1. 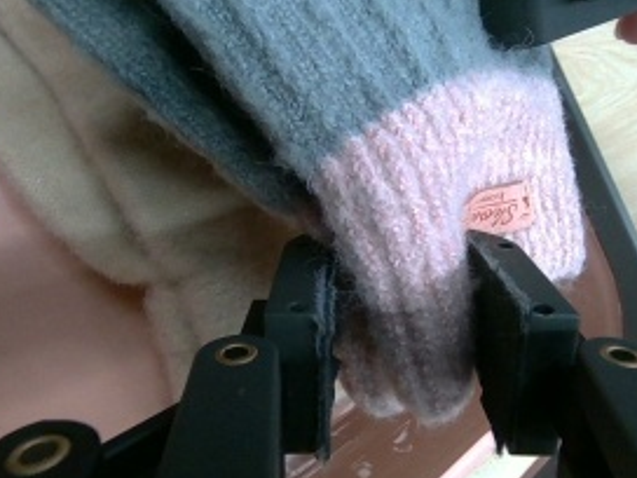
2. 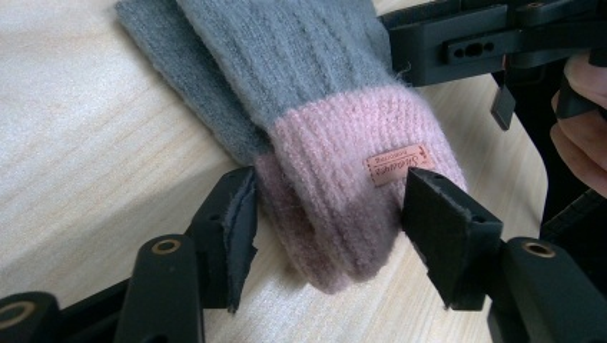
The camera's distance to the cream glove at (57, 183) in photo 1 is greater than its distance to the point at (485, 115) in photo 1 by 0.069 m.
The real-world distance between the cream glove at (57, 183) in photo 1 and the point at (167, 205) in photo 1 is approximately 0.034 m.
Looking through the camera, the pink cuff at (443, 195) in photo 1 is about 0.087 m away.
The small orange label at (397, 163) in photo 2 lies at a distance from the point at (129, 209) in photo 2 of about 0.089 m.
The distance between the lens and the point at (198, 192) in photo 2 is 0.101 m.
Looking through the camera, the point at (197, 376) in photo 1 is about 0.064 m away.
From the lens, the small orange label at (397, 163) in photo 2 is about 0.114 m away.
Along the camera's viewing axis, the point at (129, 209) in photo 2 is 0.089 m out.
